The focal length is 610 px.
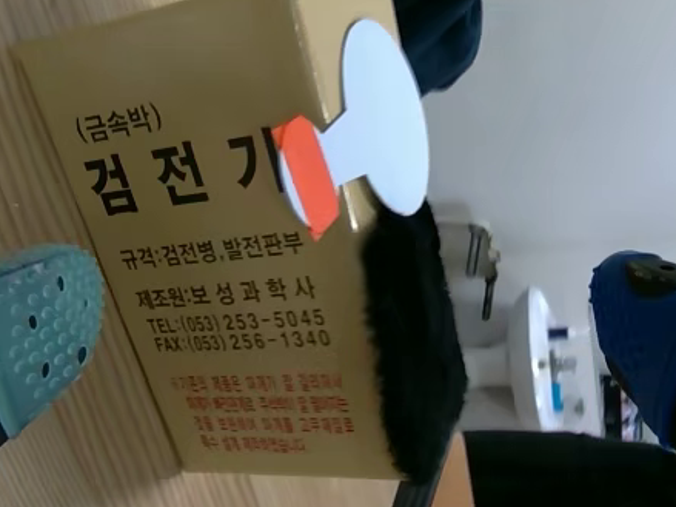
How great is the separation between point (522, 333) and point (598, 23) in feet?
3.991

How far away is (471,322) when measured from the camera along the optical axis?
2707 mm

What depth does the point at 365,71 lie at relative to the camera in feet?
0.675

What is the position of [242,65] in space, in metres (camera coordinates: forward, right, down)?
(0.180, -0.028, -0.055)

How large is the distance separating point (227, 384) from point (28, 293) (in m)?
0.144

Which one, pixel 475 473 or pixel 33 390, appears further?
pixel 475 473

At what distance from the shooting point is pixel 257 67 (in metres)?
0.178

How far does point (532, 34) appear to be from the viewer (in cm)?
145.7

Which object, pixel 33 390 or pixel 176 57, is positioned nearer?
pixel 33 390

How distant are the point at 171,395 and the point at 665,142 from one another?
1939mm

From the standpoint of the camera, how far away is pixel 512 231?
8.145ft

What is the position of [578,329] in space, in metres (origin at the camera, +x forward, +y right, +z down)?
(2.507, 1.036, 0.327)

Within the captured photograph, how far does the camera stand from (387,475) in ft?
0.718

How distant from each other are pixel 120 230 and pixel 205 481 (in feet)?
0.414

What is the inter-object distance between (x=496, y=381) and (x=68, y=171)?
95.04 inches

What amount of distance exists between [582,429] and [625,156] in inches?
47.25

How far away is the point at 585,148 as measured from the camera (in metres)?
1.880

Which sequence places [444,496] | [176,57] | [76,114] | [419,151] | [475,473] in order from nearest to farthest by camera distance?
[176,57], [76,114], [419,151], [444,496], [475,473]

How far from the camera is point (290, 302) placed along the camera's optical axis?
0.208 m

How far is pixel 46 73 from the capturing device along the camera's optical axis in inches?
8.07

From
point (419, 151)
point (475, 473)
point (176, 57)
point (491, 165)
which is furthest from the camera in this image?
point (491, 165)

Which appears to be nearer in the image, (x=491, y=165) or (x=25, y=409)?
(x=25, y=409)

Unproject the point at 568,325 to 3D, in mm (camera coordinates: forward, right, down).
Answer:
(2527, 1002, 315)
